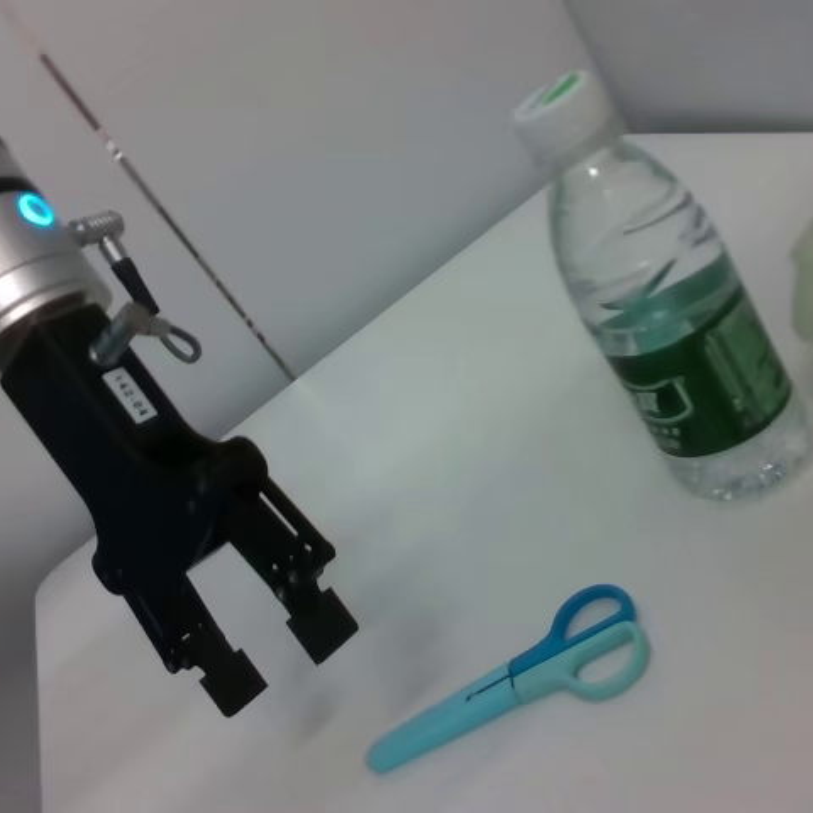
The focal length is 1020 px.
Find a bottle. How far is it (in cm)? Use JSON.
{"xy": [649, 278], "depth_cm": 36.9}
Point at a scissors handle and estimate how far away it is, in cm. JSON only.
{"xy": [556, 676], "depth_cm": 38.6}
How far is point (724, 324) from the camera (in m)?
0.378
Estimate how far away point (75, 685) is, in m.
0.617
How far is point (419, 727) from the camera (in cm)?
40.7
